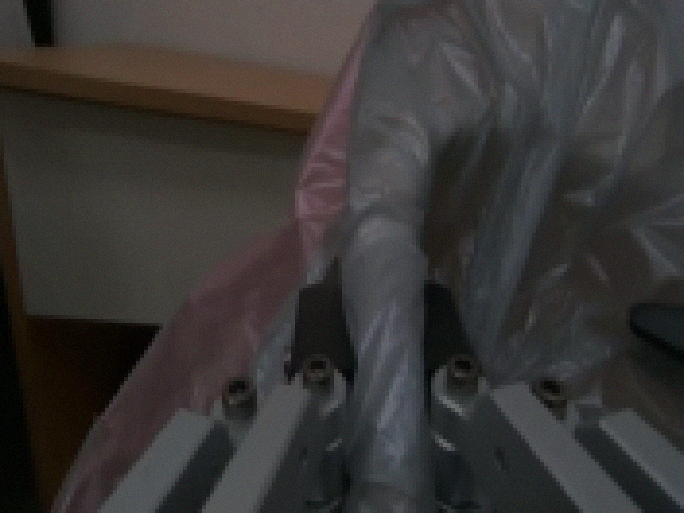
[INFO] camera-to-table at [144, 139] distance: 0.303 metres
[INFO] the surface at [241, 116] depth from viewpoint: 0.293 metres
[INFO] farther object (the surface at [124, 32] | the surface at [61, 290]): the surface at [124, 32]
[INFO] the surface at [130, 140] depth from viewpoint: 0.302 metres
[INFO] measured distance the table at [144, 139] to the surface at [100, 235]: 0.074 metres
